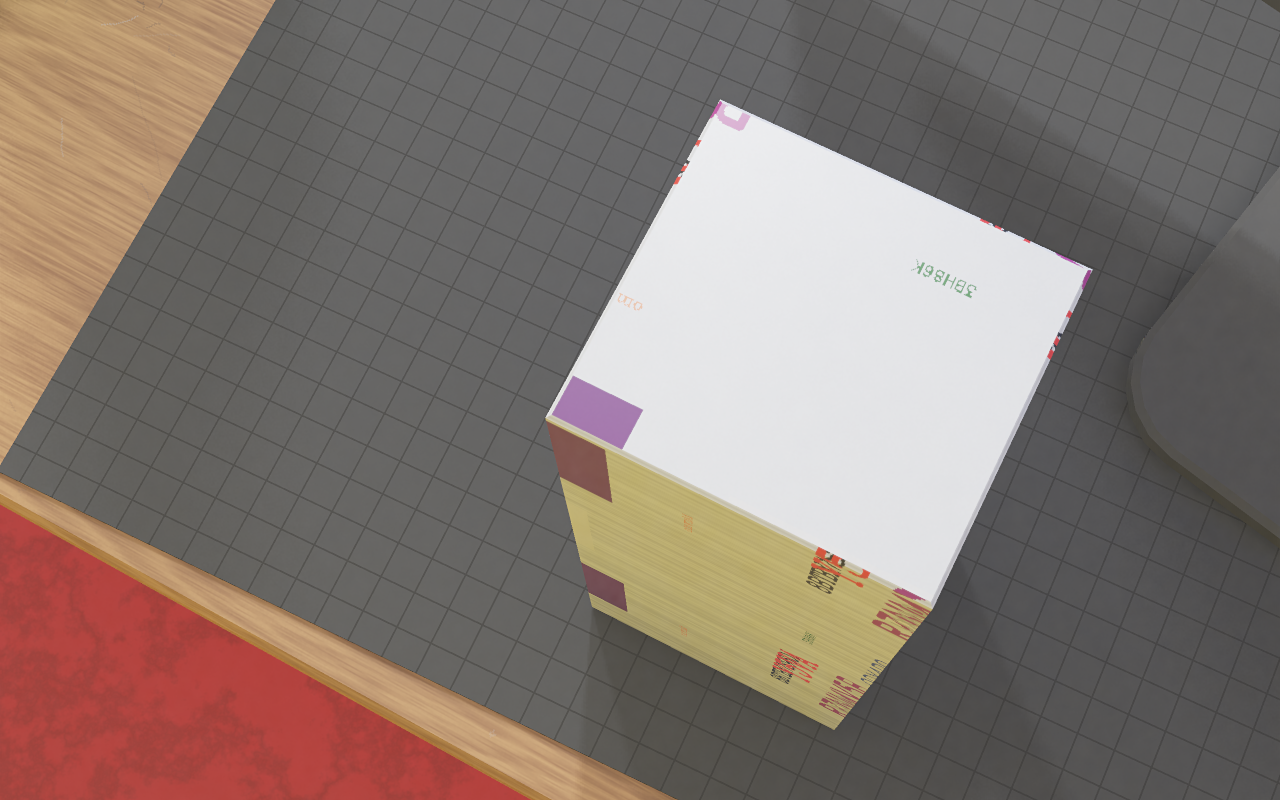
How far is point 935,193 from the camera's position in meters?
0.519

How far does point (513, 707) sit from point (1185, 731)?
0.180 metres

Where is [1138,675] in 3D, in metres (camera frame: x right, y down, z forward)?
(0.134, 0.074, 0.478)

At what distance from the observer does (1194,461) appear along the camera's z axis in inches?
19.08

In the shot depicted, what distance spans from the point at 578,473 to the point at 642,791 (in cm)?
16.6

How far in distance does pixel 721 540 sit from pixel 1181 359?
21.7 cm

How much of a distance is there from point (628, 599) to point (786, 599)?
3.99 inches

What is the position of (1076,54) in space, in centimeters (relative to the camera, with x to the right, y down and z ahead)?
(13.1, -10.3, 53.1)

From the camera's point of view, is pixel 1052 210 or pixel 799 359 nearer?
pixel 799 359

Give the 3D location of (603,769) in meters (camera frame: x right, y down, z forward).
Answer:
(-0.010, 0.099, 0.476)

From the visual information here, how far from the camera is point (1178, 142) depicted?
1.715ft

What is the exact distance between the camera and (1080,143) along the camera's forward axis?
0.523 meters

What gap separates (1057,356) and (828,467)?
22.1 cm

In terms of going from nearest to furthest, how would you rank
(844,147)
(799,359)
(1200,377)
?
1. (799,359)
2. (1200,377)
3. (844,147)

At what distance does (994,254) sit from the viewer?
313mm

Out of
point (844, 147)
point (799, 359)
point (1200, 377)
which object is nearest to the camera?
point (799, 359)

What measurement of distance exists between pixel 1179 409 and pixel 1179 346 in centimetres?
1.8

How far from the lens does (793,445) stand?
0.995 ft

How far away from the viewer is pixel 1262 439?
486 millimetres

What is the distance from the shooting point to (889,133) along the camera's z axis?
1.723ft

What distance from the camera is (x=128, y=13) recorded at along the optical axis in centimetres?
54.3
